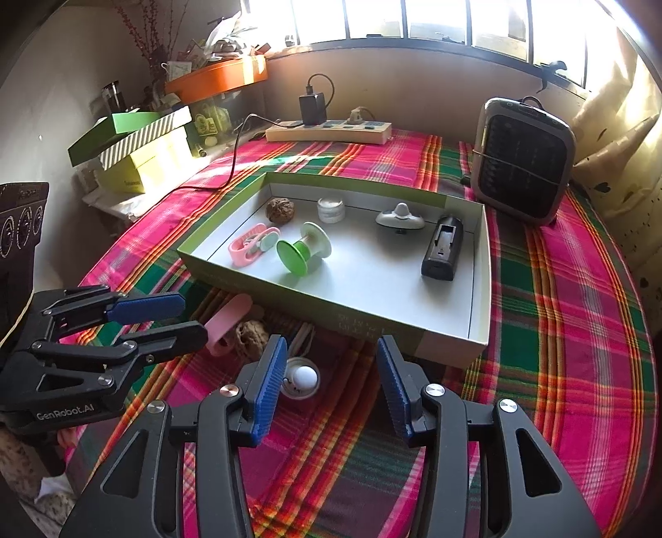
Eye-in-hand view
[request] At which pixel can you see the small grey heater, and how far away, in cm? (Use 'not visible' if it's out of view.)
[reply] <523, 159>, 18.4 centimeters
[request] At which pixel can you see an open green-and-white box, and how far away, in cm? (Use 'not visible' if it's out of view.)
[reply] <480, 289>, 16.0 centimeters
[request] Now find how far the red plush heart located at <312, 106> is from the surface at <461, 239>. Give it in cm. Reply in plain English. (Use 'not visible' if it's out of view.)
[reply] not visible
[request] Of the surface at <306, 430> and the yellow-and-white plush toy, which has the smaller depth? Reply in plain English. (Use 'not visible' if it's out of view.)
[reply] not visible
